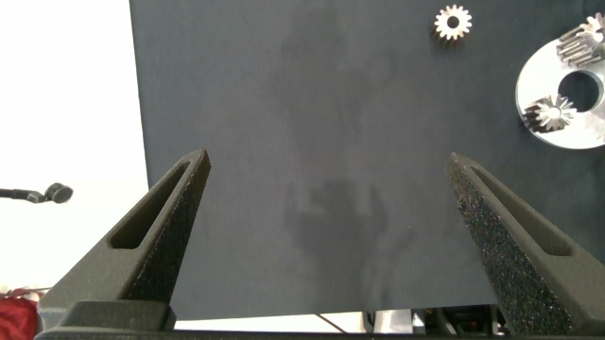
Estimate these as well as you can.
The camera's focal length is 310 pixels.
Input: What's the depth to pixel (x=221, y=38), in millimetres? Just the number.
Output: 427
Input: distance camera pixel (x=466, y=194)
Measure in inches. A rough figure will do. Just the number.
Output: 4
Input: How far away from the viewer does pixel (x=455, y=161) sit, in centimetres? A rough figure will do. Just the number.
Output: 12
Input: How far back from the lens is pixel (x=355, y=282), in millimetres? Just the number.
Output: 408
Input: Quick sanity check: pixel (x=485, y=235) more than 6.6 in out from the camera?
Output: No
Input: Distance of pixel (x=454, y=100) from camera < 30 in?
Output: Yes
